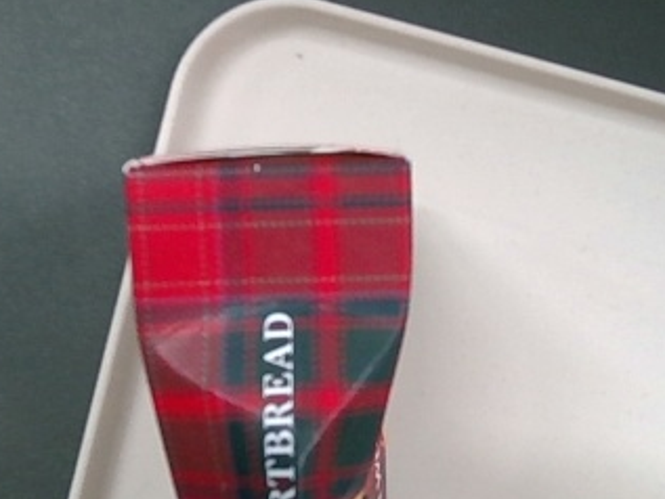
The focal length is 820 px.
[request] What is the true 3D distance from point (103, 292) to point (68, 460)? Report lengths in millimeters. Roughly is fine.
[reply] 50 mm
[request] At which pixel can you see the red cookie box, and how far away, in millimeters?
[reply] (277, 361), 112 mm
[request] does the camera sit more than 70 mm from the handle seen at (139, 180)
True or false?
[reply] Not in view
